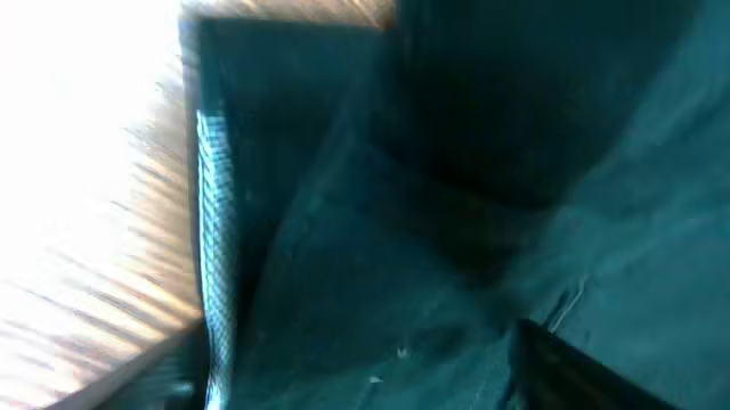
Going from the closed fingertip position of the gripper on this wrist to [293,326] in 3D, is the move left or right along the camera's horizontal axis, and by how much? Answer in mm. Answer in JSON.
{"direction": "left", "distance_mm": 18}

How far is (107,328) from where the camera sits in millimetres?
88

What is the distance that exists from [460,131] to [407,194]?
19 millimetres

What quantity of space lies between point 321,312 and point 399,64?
0.064 meters

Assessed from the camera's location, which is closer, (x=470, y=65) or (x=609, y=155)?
(x=470, y=65)

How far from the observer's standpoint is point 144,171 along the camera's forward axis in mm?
75

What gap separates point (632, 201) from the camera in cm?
11.1

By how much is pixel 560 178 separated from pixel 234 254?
0.286 feet

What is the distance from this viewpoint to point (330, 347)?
10.3cm

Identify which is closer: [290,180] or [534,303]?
[290,180]

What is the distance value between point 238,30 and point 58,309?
74 mm

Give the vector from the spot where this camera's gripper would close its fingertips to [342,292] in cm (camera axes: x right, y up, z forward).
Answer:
(-0.5, 1.1, 0.1)

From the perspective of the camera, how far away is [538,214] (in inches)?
4.09

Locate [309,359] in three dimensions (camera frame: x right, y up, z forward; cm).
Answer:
(-1.6, -4.3, 10.3)

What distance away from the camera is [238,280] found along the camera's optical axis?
8.8 cm

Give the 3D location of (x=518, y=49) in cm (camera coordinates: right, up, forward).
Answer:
(3.4, 3.5, 8.2)

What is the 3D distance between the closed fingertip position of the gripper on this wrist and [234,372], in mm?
36

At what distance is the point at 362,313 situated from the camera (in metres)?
0.101

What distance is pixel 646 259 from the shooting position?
0.403ft

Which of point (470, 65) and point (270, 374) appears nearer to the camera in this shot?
point (470, 65)

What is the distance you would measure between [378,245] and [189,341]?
48 mm

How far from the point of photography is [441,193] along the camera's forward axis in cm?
9.3

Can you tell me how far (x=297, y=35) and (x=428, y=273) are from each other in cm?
6.7

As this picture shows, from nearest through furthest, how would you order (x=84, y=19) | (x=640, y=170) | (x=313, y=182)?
(x=84, y=19) → (x=313, y=182) → (x=640, y=170)

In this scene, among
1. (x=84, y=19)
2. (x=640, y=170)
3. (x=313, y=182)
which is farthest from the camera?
(x=640, y=170)

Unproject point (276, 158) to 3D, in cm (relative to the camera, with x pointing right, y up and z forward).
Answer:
(-1.9, 1.0, 7.8)

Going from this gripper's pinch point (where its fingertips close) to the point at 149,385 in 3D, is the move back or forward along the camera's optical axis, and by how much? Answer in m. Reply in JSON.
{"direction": "back", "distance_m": 0.028}
